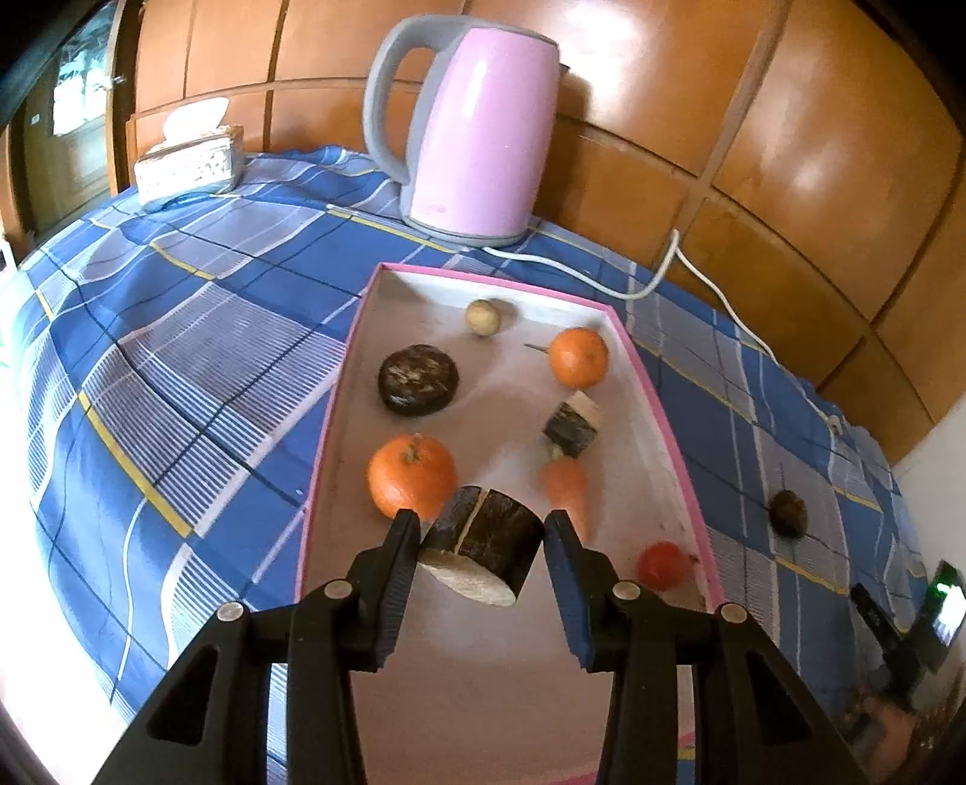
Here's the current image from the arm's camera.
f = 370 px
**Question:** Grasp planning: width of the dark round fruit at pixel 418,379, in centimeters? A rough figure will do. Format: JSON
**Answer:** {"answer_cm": 4}

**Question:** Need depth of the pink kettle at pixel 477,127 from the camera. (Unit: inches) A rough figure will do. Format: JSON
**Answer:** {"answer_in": 10}

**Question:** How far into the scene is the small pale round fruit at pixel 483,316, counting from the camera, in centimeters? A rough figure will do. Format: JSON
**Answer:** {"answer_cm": 25}

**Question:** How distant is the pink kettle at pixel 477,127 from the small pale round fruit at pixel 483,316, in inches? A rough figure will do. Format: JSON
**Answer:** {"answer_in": 8}

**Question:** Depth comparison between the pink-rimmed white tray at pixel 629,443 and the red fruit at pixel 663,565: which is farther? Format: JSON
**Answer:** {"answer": "pink-rimmed white tray"}

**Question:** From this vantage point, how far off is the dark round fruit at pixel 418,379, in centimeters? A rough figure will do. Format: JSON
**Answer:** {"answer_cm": 19}

